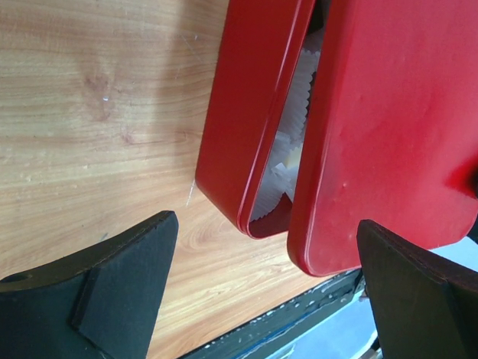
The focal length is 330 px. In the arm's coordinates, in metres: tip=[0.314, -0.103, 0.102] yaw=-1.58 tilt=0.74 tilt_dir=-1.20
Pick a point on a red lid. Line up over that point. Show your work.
Red lid: pixel (424, 58)
Going straight down, the gripper lands at: (171, 142)
Offset right in the picture ≈ 0.103 m
Offset up in the picture ≈ 0.055 m
Picture right, in the arm's axes = (cos(yaw), sin(yaw)) = (cos(-1.58), sin(-1.58)) = (-0.009, -1.000)
Picture up, in the arm's axes = (-sin(yaw), cos(yaw)) = (1.000, -0.009)
Move = offset right * picture right + offset up * picture up = 0.103 * (-0.009, -1.000) + 0.055 * (1.000, -0.009) = (0.054, -0.103) m
New position = tip + move = (0.314, -0.103) + (0.054, -0.103) = (0.368, -0.206) m
Distance to move = sqrt(0.054^2 + (-0.103)^2) = 0.116 m
Lined up to begin with (within 0.02 m)? 0.116 >= 0.02, so no
